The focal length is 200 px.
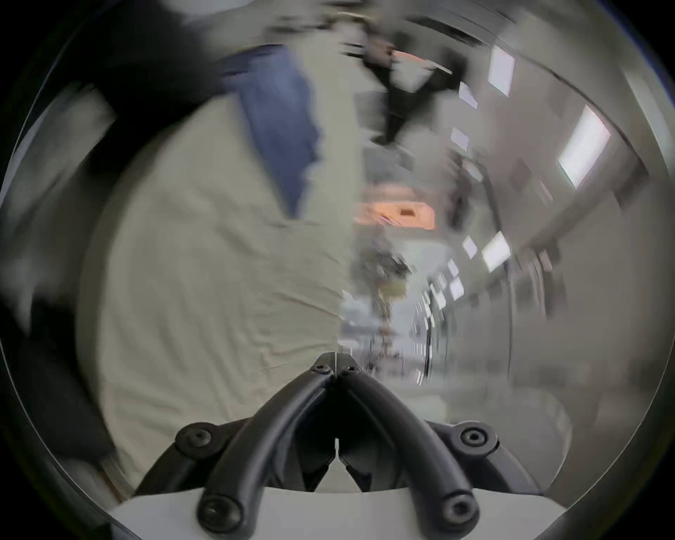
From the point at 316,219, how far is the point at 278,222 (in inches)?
10.75

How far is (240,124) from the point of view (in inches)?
11.72

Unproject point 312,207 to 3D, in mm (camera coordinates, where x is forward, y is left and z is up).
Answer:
(701, 94, 228)

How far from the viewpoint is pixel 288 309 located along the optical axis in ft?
1.961

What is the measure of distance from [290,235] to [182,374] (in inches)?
17.80

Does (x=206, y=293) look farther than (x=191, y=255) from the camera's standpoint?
Yes

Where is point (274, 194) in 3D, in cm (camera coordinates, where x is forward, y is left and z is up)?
(46.2, 15.9, 19.0)

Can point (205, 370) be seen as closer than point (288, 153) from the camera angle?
Yes

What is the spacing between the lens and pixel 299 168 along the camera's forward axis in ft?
1.819

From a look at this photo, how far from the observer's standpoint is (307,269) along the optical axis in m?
0.718

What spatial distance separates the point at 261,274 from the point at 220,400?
0.300 metres

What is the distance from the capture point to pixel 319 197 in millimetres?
754

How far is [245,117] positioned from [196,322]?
40.4 cm

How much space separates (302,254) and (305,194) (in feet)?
0.674

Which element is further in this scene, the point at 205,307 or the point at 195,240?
the point at 205,307

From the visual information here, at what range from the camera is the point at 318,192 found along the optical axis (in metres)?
0.741

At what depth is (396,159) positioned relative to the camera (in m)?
2.463

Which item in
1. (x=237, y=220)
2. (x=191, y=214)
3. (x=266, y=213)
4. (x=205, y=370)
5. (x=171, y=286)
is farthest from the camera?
(x=266, y=213)

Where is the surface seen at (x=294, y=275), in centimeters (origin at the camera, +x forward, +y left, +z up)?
(62.0, 13.8, -1.5)

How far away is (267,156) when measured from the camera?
1.320 ft

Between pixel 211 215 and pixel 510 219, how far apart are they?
23.043ft

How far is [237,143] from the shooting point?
1.005ft

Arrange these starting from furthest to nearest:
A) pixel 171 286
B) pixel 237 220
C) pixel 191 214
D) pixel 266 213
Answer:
1. pixel 266 213
2. pixel 237 220
3. pixel 191 214
4. pixel 171 286
